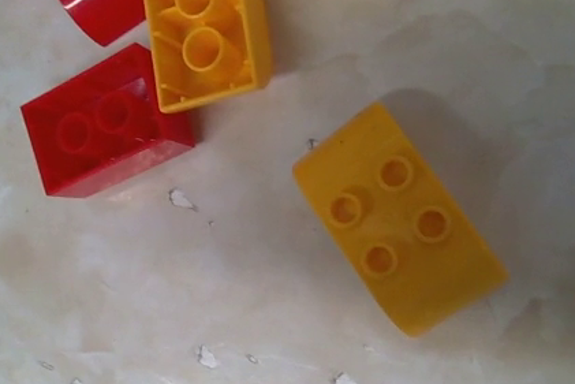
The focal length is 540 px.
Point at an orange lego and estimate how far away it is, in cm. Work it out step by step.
Pixel: (387, 211)
Endpoints: (331, 136), (458, 309)
Span in pixels = sqrt((458 - 331)^2 + (309 - 136)^2) = 215 px
Physical span: about 5.9 cm
Distance from the camera = focal length * physical span / span in pixels = 540 * 5.9 / 215 = 14.8 cm
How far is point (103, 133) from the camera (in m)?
0.170
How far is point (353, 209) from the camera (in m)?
0.144
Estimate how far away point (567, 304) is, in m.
0.145
